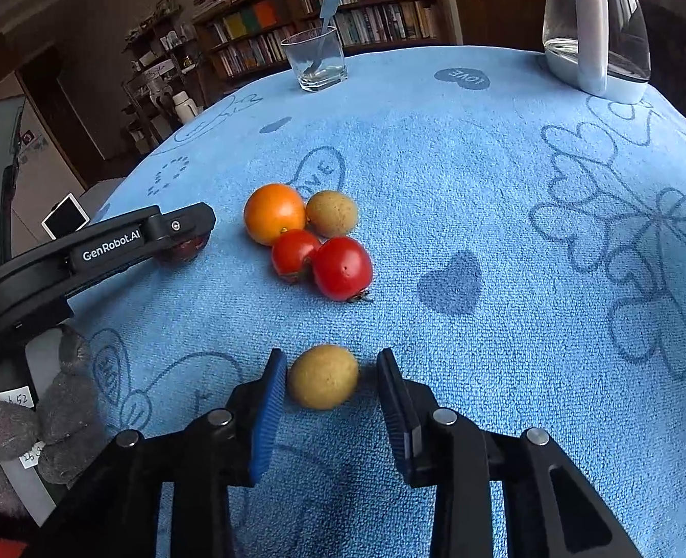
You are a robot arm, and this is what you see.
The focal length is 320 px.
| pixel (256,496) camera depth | 10.0 centimeters |
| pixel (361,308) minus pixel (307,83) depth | -20.2 centimeters |
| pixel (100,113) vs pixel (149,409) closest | Pixel (149,409) |
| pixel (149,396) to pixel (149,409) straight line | 0.7 centimeters |
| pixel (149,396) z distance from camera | 13.9 centimeters |
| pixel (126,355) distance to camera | 16.1 centimeters |
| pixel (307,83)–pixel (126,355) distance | 36.8 centimeters |
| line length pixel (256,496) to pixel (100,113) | 477.8 centimeters |
